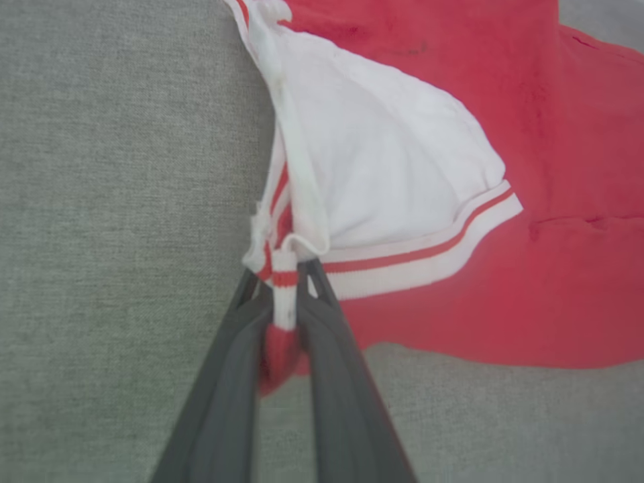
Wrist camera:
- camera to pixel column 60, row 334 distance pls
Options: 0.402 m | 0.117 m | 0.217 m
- 0.117 m
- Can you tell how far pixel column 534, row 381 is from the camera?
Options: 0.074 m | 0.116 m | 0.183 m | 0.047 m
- 0.183 m
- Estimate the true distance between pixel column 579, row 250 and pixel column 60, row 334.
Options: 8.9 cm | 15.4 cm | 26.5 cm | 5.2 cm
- 26.5 cm
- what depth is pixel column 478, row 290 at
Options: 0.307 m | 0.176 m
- 0.176 m
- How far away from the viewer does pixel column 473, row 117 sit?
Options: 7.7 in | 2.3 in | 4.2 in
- 7.7 in
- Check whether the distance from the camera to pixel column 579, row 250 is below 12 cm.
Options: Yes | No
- No
